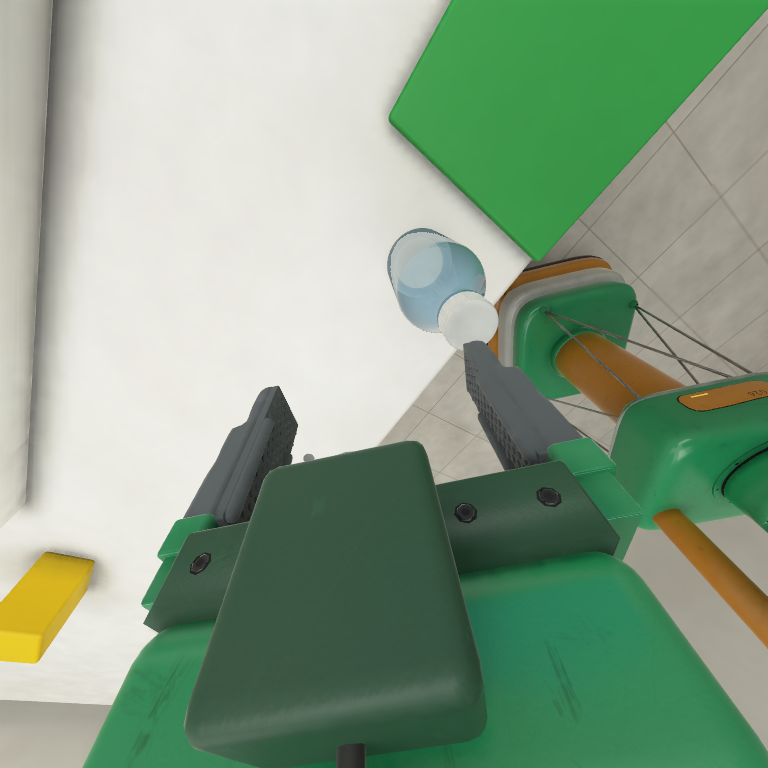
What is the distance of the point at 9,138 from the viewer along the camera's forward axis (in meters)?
0.222

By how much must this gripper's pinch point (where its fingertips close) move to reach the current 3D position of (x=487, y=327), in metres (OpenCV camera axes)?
(0.064, -0.034, 0.014)

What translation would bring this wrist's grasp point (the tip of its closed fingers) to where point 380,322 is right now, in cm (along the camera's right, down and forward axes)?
(0.0, -7.5, 19.7)

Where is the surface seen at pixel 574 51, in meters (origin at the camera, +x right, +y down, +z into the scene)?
(0.148, -0.259, 0.232)

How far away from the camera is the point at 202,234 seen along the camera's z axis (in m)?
0.294

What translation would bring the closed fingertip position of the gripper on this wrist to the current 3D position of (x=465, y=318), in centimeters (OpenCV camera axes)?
(5.1, -3.8, 1.0)

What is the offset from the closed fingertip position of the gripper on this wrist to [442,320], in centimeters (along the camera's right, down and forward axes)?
(3.9, -3.9, 1.7)

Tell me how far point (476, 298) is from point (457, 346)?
2.9 cm

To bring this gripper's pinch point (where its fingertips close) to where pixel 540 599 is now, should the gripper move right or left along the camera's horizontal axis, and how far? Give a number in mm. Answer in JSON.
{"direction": "right", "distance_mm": 30}

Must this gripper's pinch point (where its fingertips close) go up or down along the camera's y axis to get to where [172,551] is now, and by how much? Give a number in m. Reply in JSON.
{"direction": "down", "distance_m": 0.045}

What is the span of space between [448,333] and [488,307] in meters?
0.026

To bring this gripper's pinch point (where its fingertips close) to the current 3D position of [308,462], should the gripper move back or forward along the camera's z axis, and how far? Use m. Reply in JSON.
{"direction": "back", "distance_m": 0.102}

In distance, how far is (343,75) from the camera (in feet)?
0.789

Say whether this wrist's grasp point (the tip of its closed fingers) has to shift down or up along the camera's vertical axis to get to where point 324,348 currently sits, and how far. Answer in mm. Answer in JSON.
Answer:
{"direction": "up", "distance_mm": 45}

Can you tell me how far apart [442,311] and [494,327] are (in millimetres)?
31

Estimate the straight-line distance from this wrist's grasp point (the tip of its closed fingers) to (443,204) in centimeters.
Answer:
23.3

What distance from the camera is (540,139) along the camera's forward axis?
0.260m

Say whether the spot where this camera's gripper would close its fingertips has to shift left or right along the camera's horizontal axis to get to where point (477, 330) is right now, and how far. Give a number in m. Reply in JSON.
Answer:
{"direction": "right", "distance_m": 0.059}

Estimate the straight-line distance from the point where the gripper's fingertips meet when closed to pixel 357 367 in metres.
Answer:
0.231

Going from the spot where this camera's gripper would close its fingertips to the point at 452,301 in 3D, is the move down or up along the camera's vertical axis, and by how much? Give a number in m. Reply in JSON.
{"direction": "up", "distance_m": 0.049}
